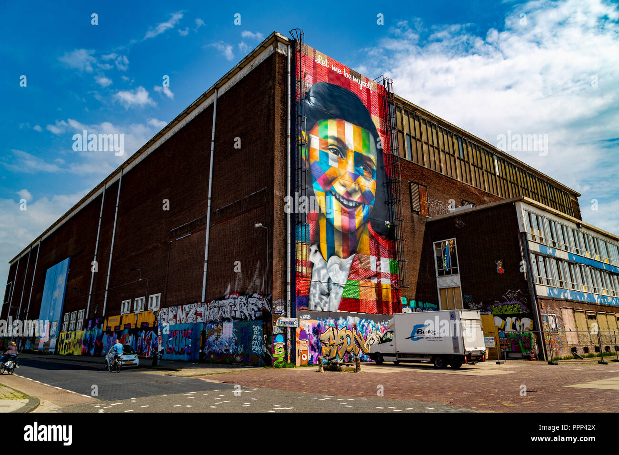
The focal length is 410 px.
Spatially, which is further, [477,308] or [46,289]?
[46,289]

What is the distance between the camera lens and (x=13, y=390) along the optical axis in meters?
13.1

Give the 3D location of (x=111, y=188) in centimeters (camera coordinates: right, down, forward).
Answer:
(-2619, -513, 5359)

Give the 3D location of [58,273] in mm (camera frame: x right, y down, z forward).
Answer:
(-38609, 7136, 62375)

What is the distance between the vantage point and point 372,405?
9367mm

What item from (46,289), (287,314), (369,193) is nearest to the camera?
(287,314)

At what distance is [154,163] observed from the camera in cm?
4394

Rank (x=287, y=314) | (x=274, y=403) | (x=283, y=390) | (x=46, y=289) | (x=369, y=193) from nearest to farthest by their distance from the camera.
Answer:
(x=274, y=403) → (x=283, y=390) → (x=287, y=314) → (x=369, y=193) → (x=46, y=289)

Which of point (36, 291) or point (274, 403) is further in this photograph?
point (36, 291)

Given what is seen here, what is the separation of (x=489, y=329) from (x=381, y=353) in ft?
35.8

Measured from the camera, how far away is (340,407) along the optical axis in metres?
9.03

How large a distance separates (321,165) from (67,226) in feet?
177

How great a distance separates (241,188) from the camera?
29859mm

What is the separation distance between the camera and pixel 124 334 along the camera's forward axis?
40.8 metres

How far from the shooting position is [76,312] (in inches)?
2080

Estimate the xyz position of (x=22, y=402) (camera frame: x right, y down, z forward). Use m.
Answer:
(-7.11, 4.35, 10.05)

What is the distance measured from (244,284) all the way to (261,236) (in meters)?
3.50

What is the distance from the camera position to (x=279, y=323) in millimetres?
23734

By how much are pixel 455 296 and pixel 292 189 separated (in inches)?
685

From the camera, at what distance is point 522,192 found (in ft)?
166

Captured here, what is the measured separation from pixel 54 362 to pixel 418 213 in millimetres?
34992

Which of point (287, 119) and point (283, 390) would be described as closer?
point (283, 390)
